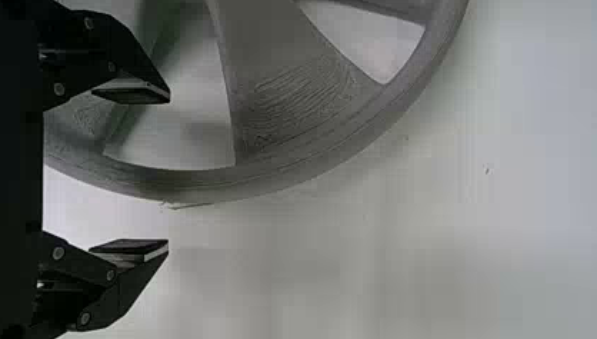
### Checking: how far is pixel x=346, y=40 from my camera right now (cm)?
19.3 cm

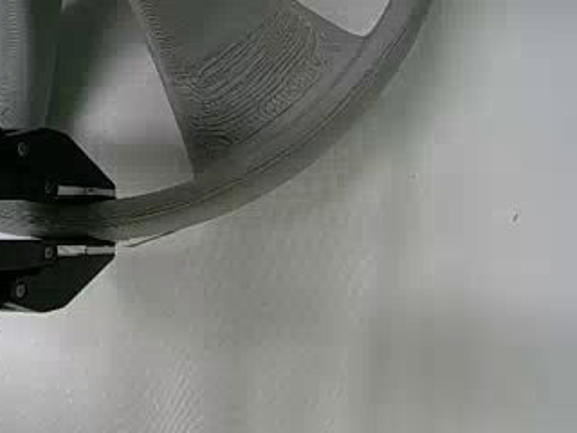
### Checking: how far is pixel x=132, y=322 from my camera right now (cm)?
18.2 cm

